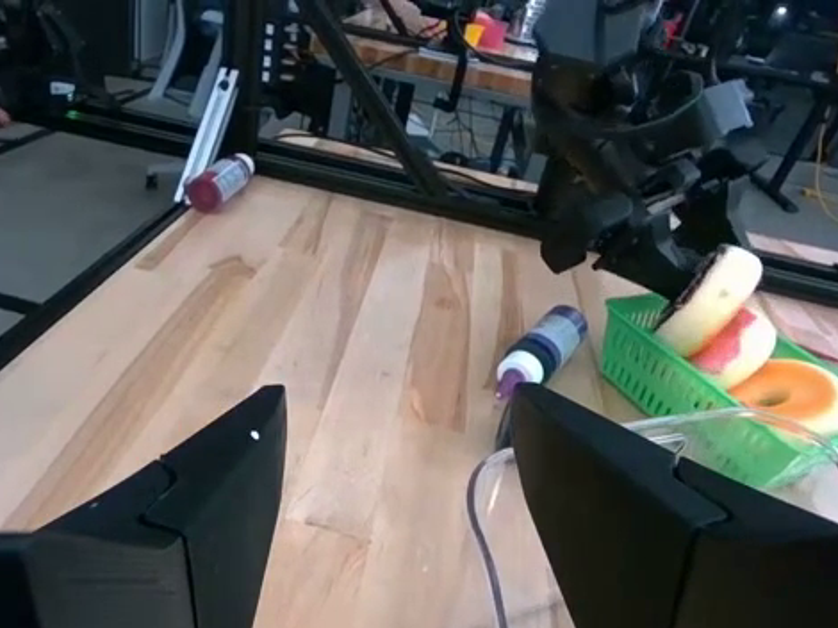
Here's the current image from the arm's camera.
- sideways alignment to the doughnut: right 8.0 inches
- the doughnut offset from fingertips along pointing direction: 9.4 inches
